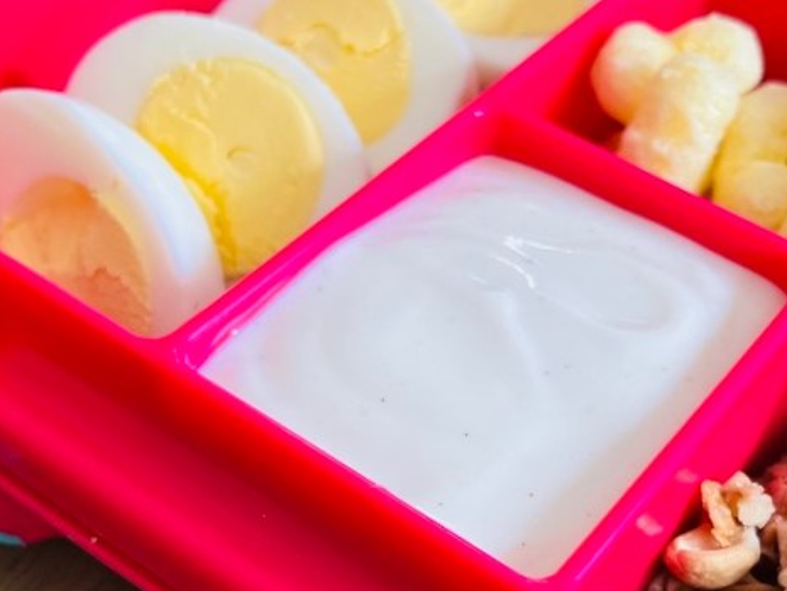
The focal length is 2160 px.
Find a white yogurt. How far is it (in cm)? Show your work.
Location: (498, 354)
Edges: (207, 376), (779, 309)
Apparent size = sqrt((779 - 207)^2 + (376 - 309)^2) = 576 px
Real size: about 7.1 cm
Distance from the camera = focal length * real size / apparent size = 2160 * 7.1 / 576 = 26.6 cm
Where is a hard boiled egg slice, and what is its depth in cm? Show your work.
Location: (229, 126)
Edges: (112, 33), (330, 205)
Apparent size = sqrt((330 - 112)^2 + (205 - 33)^2) = 278 px
Real size: about 3.8 cm
Distance from the camera = focal length * real size / apparent size = 2160 * 3.8 / 278 = 29.5 cm
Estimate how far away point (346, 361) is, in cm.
26.1
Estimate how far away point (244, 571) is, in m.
0.24
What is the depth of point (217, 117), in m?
0.30
